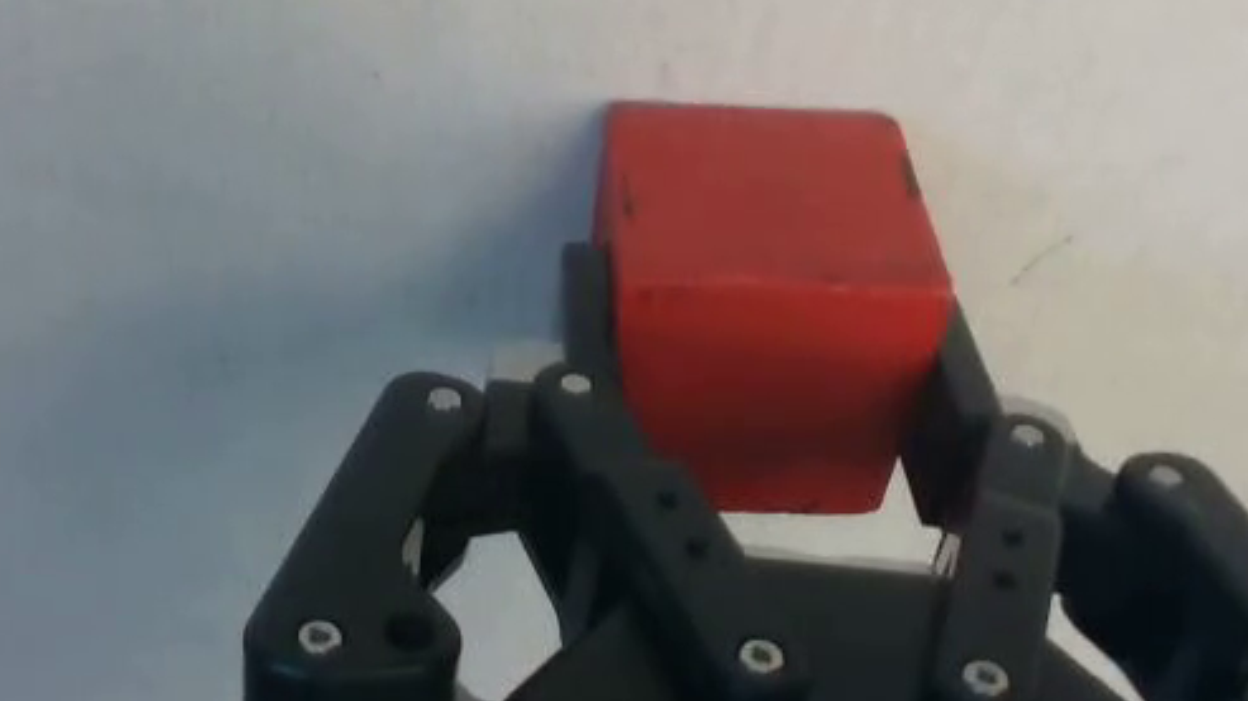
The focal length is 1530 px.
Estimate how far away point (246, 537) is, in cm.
33.4
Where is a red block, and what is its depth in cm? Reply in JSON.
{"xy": [780, 274], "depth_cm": 22.5}
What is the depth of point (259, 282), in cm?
28.4
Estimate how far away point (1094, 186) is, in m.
0.276
